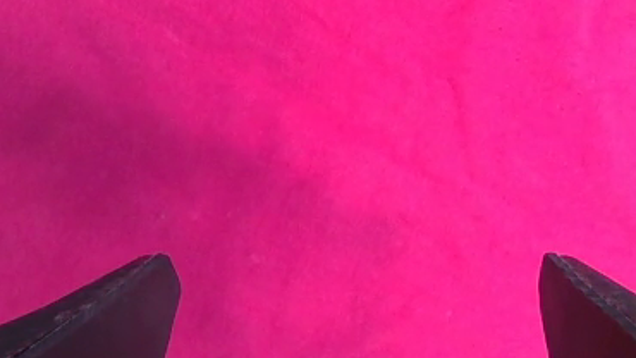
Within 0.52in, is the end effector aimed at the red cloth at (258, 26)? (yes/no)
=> no
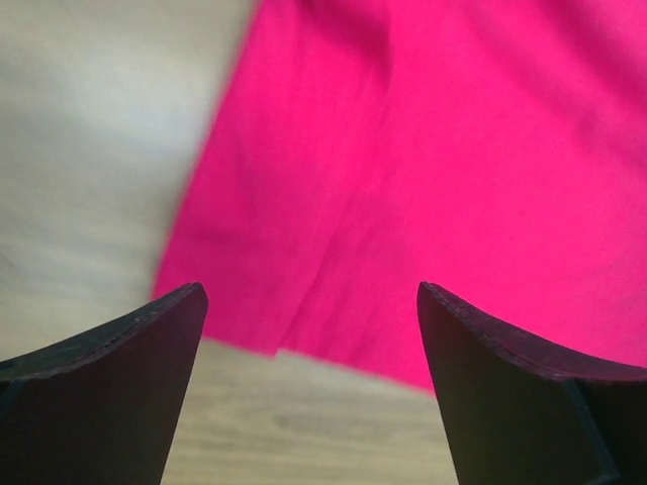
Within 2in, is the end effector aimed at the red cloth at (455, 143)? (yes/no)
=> no
